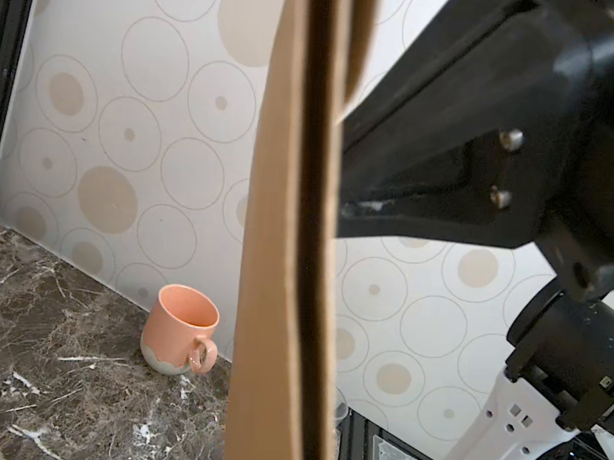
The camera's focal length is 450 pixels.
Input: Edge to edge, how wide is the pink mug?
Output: About 10.1 centimeters
